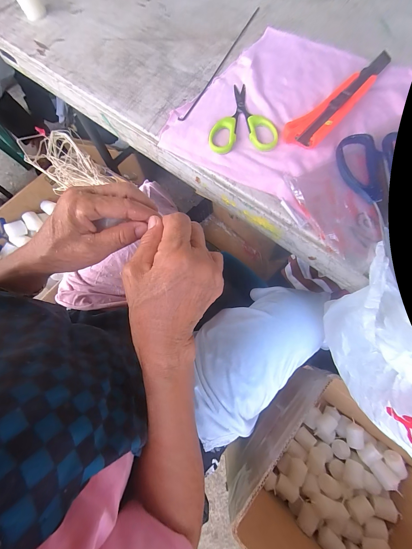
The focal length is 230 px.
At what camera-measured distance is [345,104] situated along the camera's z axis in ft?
0.843

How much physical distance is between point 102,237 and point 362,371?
29.2 cm

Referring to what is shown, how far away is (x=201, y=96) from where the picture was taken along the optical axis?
0.984 ft

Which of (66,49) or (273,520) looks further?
(273,520)

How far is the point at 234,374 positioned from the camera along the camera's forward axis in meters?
0.314

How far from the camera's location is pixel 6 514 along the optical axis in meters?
0.097

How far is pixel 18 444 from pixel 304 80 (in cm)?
44.0

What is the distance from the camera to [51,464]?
11.6cm

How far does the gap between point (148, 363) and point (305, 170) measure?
0.246 meters

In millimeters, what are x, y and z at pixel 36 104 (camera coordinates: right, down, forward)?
(-827, -832, 1119)

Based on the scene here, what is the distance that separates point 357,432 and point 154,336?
0.652m

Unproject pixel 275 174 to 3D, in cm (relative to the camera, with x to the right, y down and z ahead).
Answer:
(7.5, -10.9, 24.8)

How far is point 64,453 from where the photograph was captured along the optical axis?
123mm

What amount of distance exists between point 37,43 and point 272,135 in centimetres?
43.5

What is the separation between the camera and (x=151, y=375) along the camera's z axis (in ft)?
0.586

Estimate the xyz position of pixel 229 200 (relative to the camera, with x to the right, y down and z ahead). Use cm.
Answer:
(2.8, -8.9, 27.7)

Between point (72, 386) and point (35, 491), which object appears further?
point (72, 386)

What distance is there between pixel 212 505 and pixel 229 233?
2.926 ft

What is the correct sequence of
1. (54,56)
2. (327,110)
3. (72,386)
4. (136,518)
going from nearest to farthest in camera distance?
(72,386) → (136,518) → (327,110) → (54,56)

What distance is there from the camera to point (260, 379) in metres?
0.308

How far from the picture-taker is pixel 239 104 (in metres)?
0.288

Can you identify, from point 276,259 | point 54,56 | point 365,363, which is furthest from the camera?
point 276,259

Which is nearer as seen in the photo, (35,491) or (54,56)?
(35,491)
